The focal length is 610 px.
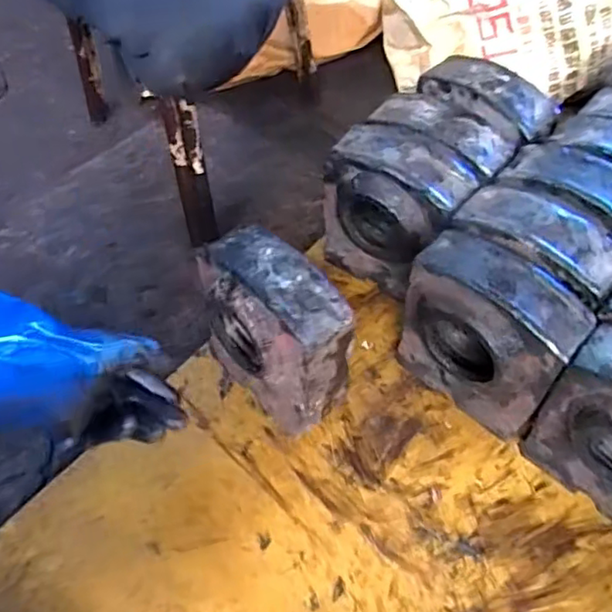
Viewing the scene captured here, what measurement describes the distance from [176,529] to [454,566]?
0.863 ft

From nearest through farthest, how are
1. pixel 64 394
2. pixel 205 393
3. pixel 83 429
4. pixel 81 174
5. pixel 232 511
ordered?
1. pixel 64 394
2. pixel 83 429
3. pixel 232 511
4. pixel 205 393
5. pixel 81 174

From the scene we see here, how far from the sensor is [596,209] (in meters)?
0.564

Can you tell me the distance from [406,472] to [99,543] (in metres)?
0.305

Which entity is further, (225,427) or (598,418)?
(225,427)

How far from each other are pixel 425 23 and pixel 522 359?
0.493 metres

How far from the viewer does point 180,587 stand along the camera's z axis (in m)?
0.556

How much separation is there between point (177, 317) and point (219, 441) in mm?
170

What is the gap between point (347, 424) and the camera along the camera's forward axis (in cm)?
63.9

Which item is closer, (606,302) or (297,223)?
(606,302)

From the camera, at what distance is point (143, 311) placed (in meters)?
0.738

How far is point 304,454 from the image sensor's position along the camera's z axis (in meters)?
0.624

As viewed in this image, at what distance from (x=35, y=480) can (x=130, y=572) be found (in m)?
0.143

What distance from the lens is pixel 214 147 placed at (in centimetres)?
88.9

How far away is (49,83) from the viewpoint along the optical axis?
3.268ft

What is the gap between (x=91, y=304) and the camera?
0.741 m

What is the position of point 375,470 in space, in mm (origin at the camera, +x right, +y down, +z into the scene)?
(70, 166, 612)

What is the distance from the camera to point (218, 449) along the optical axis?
632mm

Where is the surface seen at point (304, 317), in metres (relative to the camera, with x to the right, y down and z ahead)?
(-0.001, 0.010, 0.517)

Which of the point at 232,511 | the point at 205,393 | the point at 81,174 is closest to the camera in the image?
the point at 232,511

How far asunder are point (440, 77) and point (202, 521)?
538 mm

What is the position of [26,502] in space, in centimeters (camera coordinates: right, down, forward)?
(-27.4, 19.3, 59.8)
